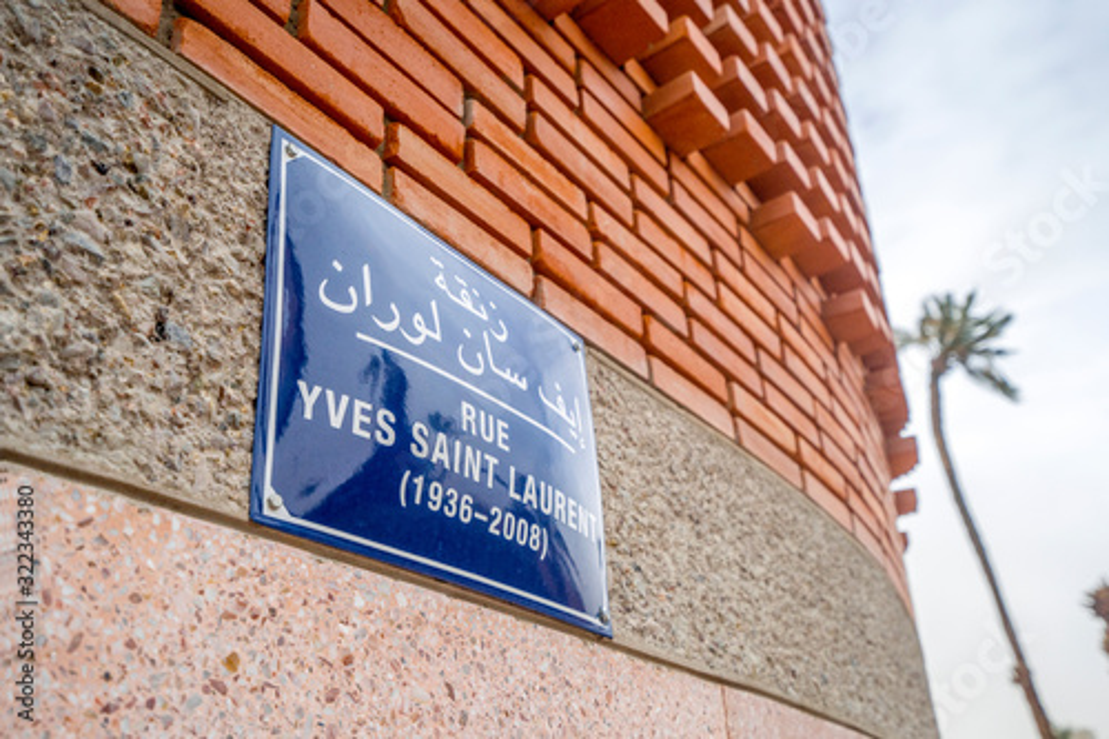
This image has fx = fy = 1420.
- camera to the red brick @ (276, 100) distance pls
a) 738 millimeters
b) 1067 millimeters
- b)
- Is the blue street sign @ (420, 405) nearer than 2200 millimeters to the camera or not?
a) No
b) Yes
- b)
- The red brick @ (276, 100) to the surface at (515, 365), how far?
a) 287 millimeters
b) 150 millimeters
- a)
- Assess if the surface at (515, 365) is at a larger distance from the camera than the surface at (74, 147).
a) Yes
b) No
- a)
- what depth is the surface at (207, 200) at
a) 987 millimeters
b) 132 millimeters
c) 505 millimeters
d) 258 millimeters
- a)
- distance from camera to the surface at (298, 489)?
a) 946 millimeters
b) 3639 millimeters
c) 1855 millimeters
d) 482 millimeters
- a)
